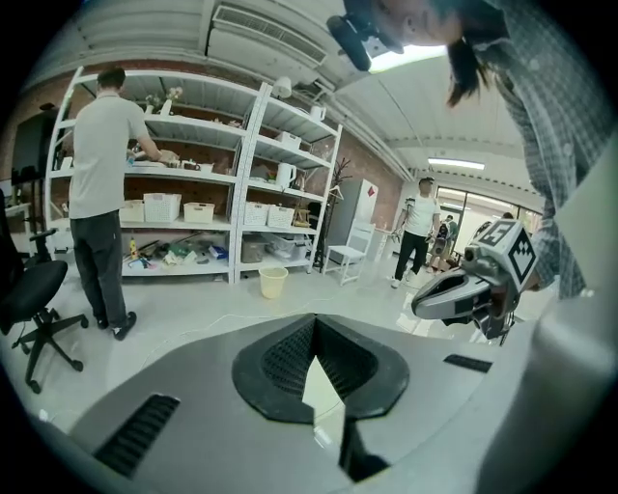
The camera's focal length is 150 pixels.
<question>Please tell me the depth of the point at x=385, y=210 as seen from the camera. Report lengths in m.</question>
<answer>Around 4.15m.</answer>
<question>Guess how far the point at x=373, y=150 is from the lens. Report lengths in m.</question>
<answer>The camera is 2.92m from the point at x=373, y=150.</answer>
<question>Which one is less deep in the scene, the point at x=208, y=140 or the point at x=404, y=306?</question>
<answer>The nearer one is the point at x=208, y=140.</answer>
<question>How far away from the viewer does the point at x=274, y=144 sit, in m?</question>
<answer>Depth: 1.20m.</answer>
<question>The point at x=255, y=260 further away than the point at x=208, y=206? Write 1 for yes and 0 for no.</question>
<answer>1</answer>
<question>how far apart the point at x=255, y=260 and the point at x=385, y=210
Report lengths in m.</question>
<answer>Around 4.07m.</answer>
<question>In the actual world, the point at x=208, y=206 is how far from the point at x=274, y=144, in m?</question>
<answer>0.84m or so.</answer>
